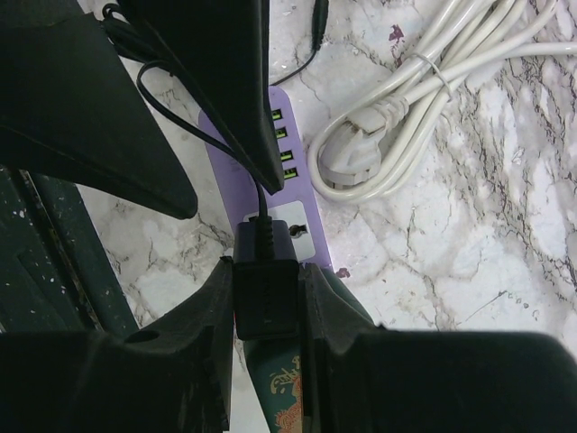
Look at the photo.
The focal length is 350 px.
In the gripper's forward direction, the gap from the tips to the purple power strip measures 50mm.
From where the picture was taken, the black plug adapter is about 134mm away.
Compared with the fingertips, the black plug adapter sits off to the side by 4mm to the left.
